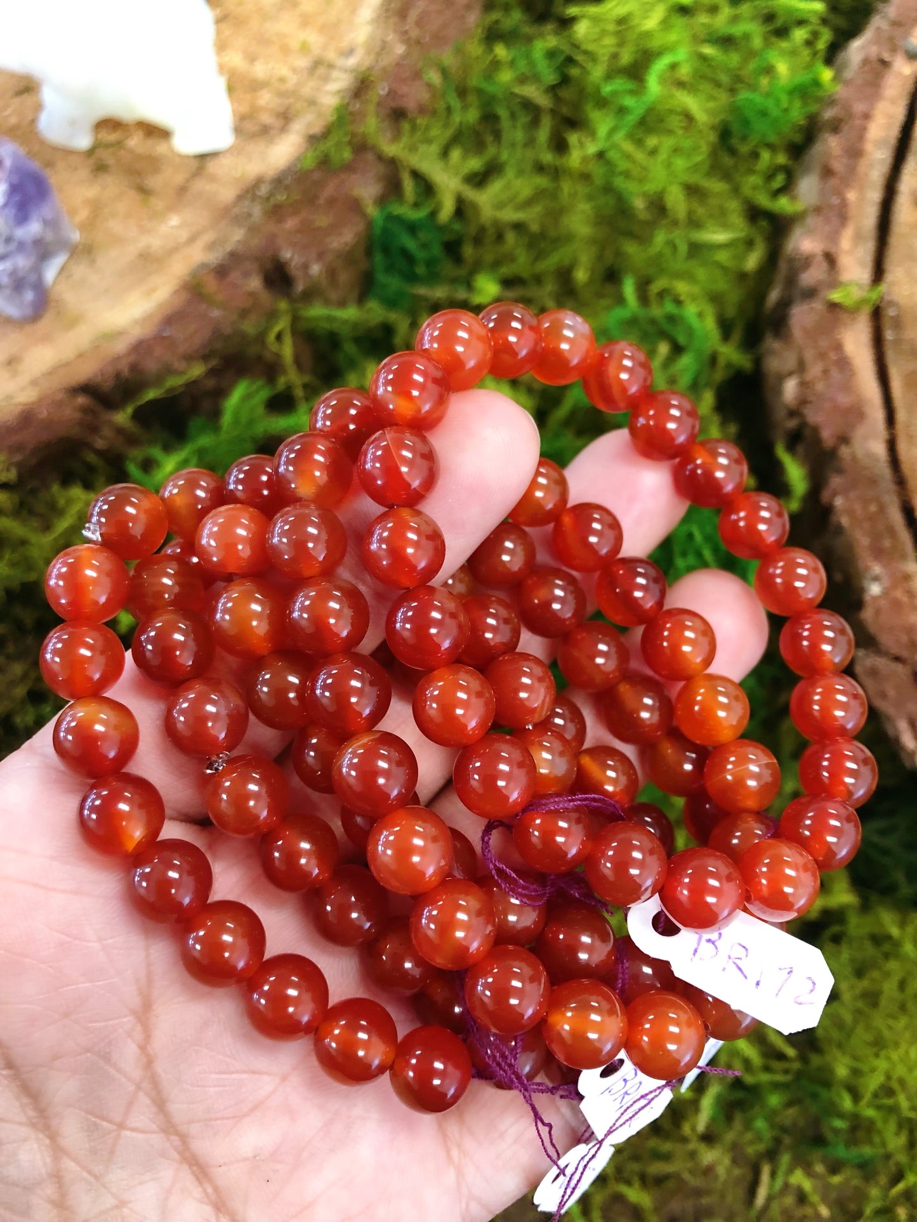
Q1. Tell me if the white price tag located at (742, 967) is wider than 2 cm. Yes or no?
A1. No.

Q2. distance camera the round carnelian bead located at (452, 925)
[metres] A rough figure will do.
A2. 0.15

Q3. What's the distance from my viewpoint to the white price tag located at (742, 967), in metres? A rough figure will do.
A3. 0.16

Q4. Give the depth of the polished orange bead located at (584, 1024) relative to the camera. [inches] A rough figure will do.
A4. 6

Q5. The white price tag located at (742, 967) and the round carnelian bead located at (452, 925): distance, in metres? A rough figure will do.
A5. 0.03

